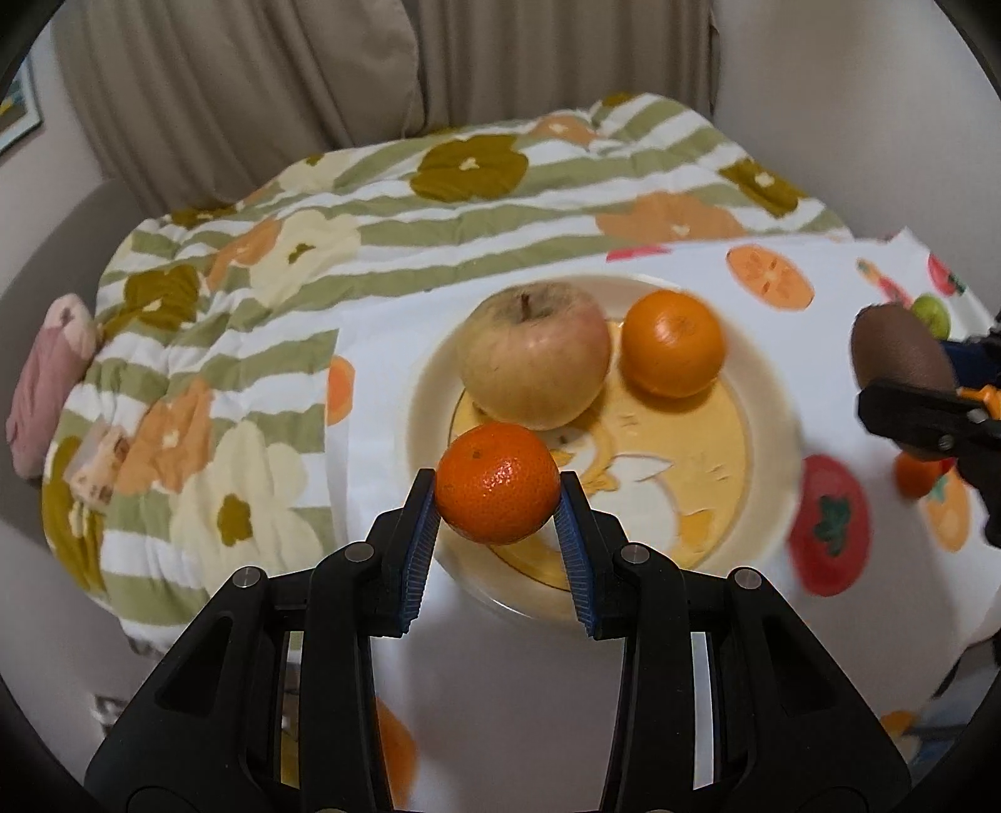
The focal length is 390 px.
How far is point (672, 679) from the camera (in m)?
0.042
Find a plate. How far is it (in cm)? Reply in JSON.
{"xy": [700, 478], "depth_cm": 17.0}
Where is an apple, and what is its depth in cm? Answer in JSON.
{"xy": [533, 345], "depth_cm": 15.3}
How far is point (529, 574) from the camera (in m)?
0.154
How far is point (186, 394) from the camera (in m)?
0.512
